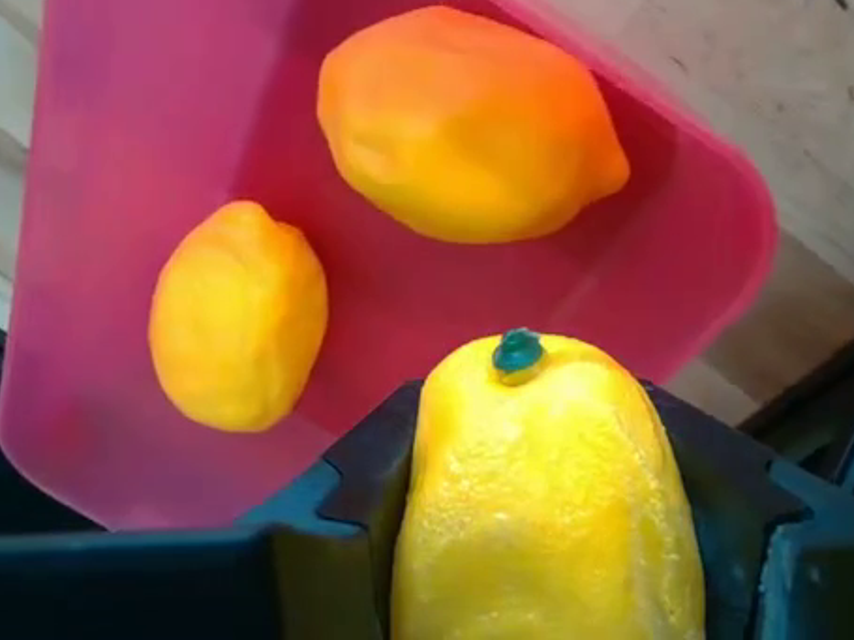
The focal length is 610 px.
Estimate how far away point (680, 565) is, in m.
0.070
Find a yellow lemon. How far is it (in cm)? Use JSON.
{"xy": [237, 323], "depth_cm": 16.3}
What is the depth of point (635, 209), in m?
0.162
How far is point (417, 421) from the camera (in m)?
0.084
